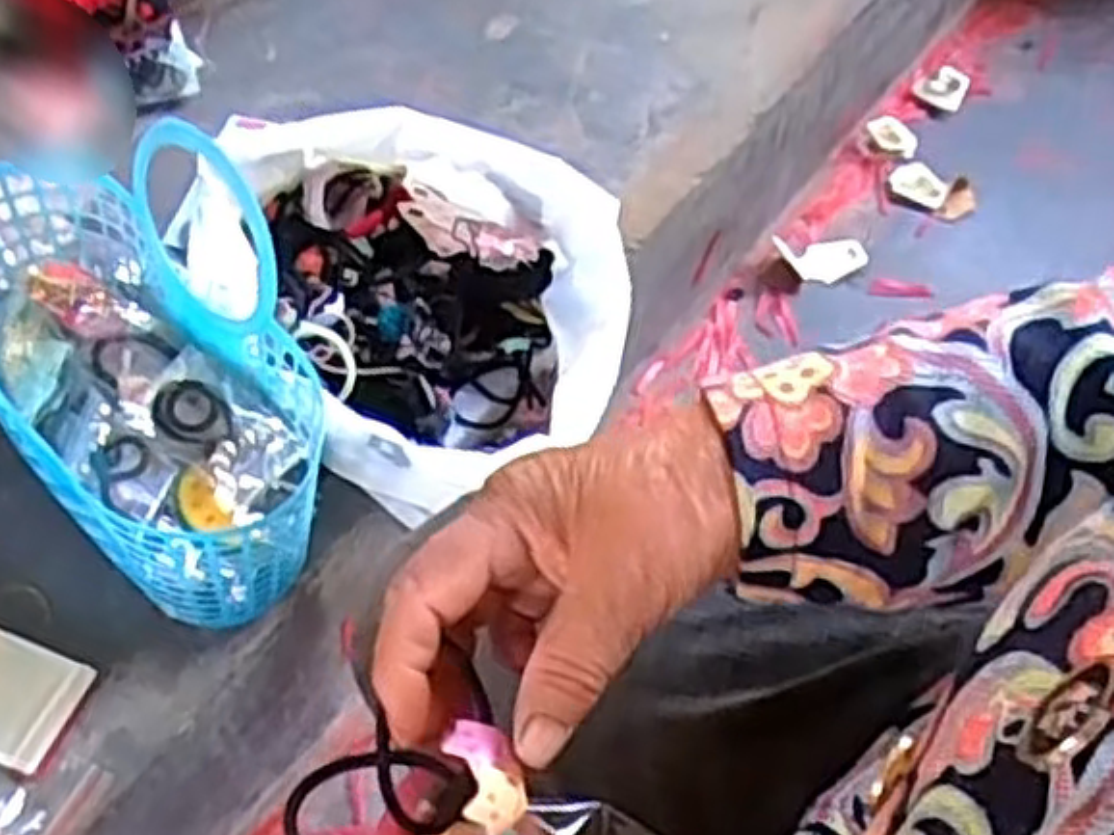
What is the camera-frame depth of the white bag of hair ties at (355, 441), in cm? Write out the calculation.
Opposite edges: (166, 245), (626, 247)
True span across the line of sight ≈ 28.2 cm
Span in pixels = √((626 - 166)² + (247 - 245)²) = 460 px
Focal length ≈ 1260 px
Distance = focal length · true span / span in pixels = 1260 · 28.2 / 460 = 77.2 cm
